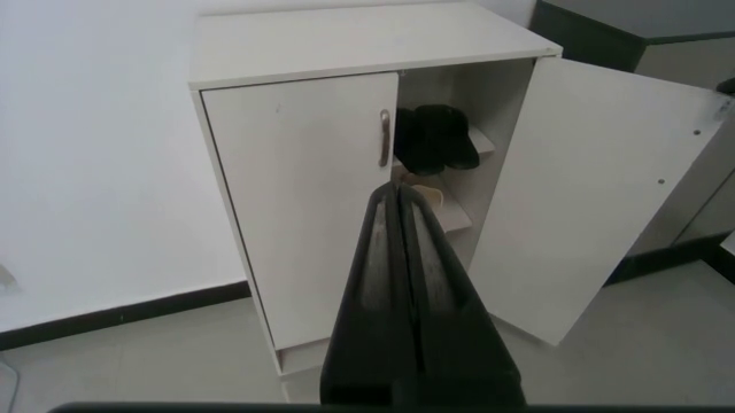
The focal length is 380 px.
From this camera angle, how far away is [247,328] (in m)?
0.941

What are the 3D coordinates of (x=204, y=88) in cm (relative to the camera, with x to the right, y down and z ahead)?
(-16.0, -12.3, 37.8)

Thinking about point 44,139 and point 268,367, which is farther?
point 268,367

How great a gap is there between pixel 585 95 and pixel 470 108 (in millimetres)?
244

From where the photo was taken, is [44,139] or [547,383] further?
[547,383]

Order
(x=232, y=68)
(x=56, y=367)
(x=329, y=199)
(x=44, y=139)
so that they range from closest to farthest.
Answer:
(x=232, y=68)
(x=329, y=199)
(x=44, y=139)
(x=56, y=367)

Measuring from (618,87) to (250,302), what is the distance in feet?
2.933

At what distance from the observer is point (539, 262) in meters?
0.682

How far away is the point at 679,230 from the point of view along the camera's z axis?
1021mm

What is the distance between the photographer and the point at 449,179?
2.755ft

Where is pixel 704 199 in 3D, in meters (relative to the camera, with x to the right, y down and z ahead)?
(0.841, -0.033, 0.937)

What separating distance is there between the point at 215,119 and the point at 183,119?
302 mm

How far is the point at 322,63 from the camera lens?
413 millimetres

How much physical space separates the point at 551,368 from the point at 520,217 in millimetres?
487

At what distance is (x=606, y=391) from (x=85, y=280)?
1209 mm

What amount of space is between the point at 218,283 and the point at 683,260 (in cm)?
137.3

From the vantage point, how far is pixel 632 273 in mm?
1113

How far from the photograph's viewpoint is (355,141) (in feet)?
1.557

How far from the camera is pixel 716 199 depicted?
96.3 centimetres

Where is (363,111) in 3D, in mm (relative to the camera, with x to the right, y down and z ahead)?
(-3, -119, 451)

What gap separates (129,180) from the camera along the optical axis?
70.1cm

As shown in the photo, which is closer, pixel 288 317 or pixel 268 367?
pixel 288 317

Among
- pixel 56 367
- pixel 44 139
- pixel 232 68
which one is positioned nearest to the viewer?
pixel 232 68
